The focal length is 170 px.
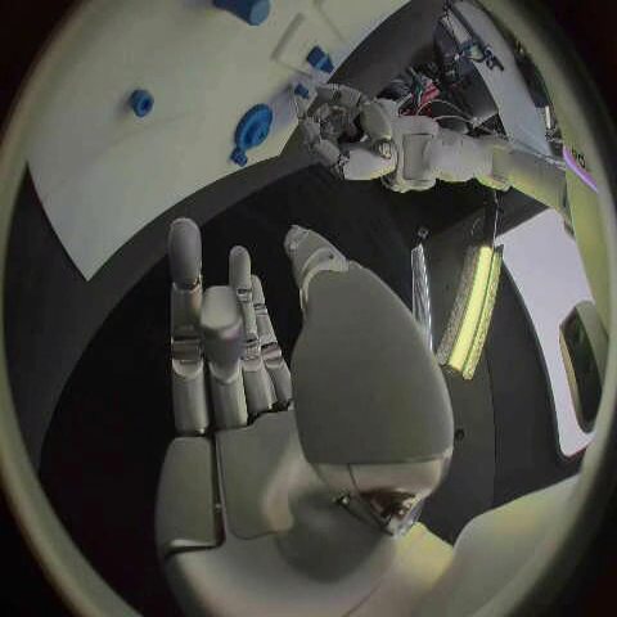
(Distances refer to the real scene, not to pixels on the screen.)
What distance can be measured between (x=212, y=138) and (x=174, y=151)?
5.1 cm

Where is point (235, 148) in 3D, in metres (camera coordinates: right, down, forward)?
(-0.099, -0.183, 0.198)

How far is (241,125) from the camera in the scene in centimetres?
16.5

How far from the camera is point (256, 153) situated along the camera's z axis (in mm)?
261

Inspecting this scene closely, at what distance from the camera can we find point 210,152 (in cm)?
16.4

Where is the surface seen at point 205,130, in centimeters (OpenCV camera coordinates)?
(-10.6, -15.1, 13.0)

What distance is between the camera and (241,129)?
6.61 inches

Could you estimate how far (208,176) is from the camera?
0.199 metres

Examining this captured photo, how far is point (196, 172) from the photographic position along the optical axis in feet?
0.558

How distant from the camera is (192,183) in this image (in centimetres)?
17.8

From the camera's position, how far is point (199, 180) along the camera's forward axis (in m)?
0.187

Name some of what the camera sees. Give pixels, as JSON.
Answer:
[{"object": "black table", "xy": [117, 348]}]
